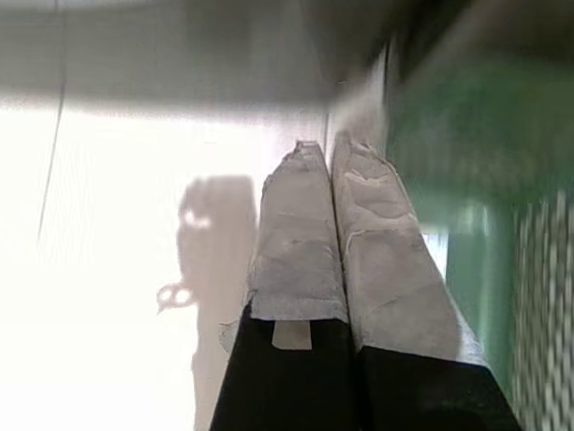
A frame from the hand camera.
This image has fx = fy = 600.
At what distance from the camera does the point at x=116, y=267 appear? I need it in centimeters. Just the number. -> 74.6
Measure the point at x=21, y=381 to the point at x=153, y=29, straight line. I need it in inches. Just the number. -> 17.6
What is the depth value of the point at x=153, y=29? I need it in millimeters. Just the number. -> 527
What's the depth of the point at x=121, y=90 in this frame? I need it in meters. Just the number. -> 0.674
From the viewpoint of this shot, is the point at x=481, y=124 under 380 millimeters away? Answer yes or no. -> no
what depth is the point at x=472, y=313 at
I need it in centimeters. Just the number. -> 78.2
